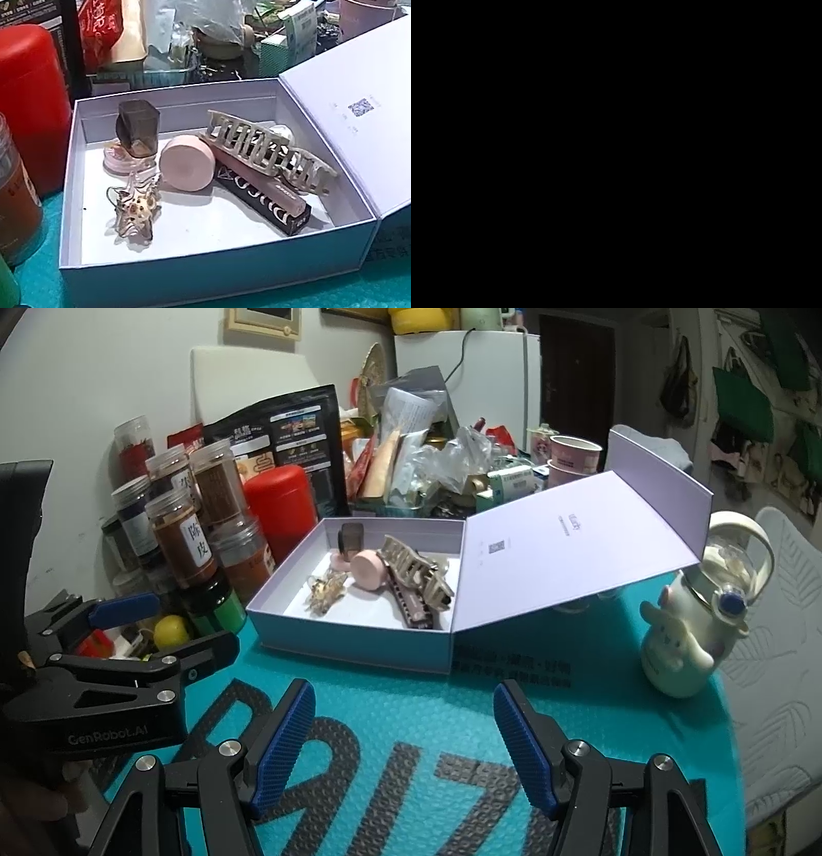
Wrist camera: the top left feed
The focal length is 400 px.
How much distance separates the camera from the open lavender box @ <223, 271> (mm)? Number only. 268
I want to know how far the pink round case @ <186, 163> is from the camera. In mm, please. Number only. 354
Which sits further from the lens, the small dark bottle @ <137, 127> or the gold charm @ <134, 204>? small dark bottle
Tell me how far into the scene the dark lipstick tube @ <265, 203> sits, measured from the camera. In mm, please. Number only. 339
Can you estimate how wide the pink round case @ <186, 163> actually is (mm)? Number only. 51
